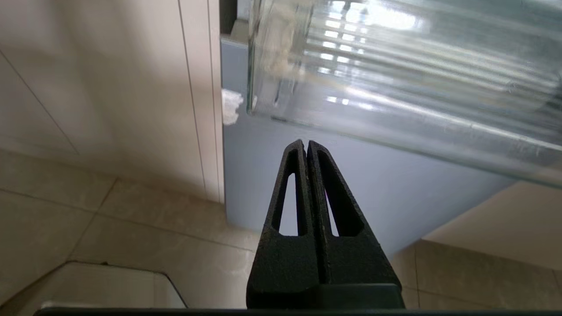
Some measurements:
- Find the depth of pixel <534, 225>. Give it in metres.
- ~0.839 metres
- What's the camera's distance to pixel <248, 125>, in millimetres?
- ~569 millimetres
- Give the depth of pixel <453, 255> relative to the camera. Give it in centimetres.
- ~105.8 centimetres
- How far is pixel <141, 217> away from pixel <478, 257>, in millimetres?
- ~1252 millimetres
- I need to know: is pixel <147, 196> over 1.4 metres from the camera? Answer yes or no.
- no
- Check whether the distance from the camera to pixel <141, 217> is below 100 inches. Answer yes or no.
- yes
